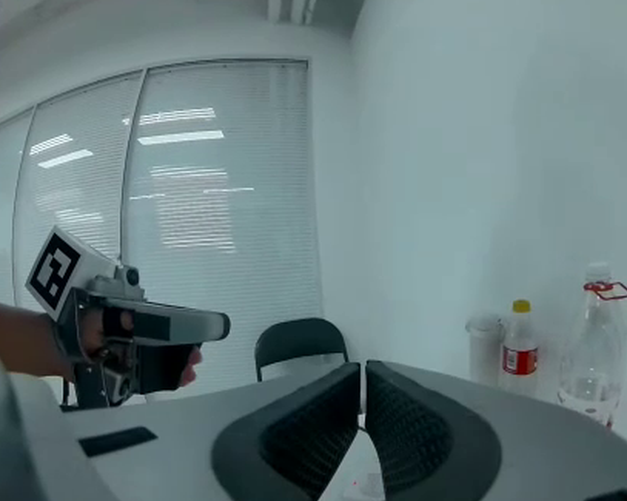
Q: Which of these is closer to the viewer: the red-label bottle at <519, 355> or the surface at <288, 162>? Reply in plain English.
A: Looks like the red-label bottle at <519, 355>.
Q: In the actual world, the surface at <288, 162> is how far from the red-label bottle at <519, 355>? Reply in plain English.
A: roughly 4.3 ft
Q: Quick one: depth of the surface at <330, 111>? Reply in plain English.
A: Looks like 4.3 ft.
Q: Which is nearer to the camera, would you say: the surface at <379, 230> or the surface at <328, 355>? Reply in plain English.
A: The nearer one is the surface at <379, 230>.
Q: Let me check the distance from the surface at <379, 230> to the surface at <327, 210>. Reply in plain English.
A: Close to 1.2 ft.
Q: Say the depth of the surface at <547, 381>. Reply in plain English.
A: Roughly 0.8 ft.
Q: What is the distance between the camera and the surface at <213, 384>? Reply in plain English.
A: The depth is 4.0 ft.
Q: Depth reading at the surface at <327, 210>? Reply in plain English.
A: 4.2 ft.
